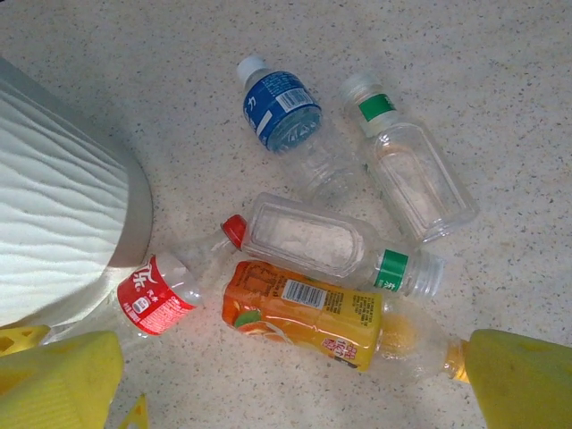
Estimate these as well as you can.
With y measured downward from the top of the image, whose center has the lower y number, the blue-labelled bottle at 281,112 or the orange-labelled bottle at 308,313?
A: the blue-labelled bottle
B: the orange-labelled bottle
A
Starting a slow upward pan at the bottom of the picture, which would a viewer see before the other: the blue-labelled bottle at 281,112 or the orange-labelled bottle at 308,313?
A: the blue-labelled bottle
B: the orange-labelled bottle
B
